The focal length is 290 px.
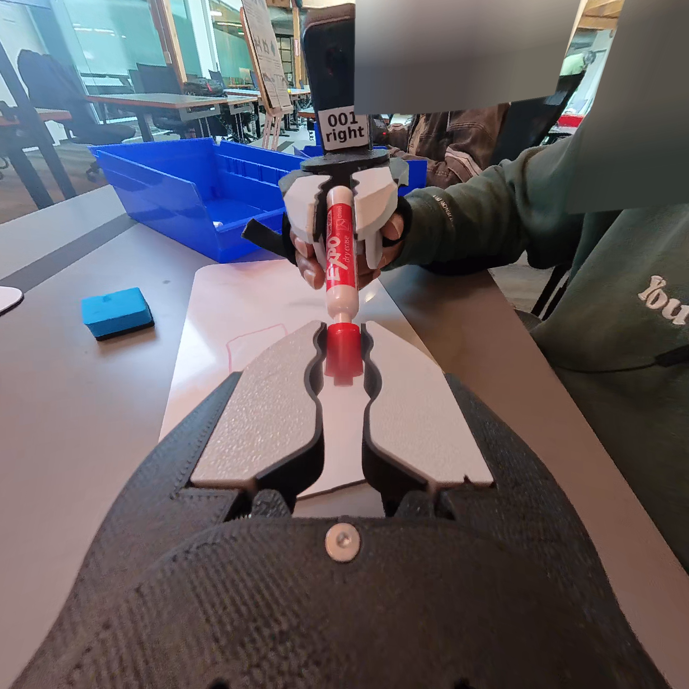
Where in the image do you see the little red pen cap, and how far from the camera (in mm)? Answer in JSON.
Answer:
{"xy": [343, 354], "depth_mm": 126}

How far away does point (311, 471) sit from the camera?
7.4cm

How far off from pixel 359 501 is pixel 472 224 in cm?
33.1

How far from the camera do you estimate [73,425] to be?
207 mm

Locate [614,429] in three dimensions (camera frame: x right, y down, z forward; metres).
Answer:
(0.200, 0.063, 0.214)

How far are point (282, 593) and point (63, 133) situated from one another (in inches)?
232.58

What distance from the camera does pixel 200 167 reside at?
1.853 ft

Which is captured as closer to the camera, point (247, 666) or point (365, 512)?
point (247, 666)

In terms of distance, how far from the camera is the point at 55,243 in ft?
1.377

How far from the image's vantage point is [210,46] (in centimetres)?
493.3

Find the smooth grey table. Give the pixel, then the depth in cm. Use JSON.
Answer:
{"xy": [74, 391], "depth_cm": 22.8}

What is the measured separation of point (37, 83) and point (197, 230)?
4.123 meters

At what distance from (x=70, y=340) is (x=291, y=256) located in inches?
9.06

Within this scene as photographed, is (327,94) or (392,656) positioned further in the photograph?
(327,94)

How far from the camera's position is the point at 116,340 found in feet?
0.901

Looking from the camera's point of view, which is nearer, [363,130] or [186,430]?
[186,430]

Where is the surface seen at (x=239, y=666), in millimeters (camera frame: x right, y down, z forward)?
(-14, 42, 38)

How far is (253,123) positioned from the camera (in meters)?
4.725

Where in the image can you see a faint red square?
(257, 345)

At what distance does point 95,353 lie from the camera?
260 millimetres
